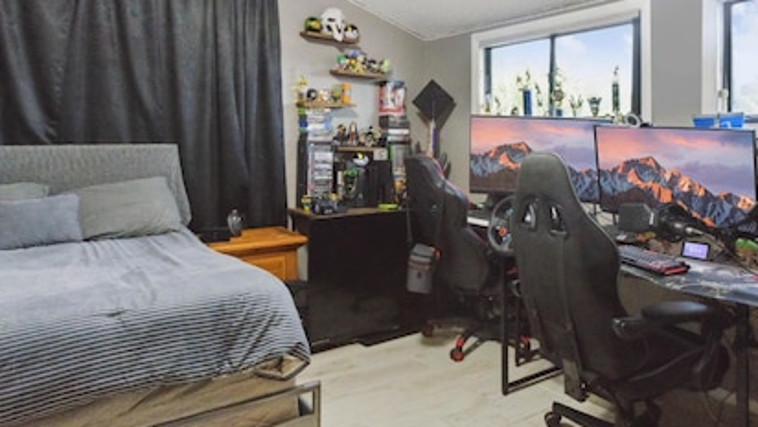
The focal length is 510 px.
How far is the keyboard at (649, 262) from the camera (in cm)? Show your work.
Edges: (618, 251), (688, 270)
Physical span ≈ 28.3 cm
Span in the image = sqrt((688 - 618)^2 + (270 - 251)^2) = 73 px
Distance from the camera = focal length * physical span / span in the image = 510 * 28.3 / 73 = 197.7 cm
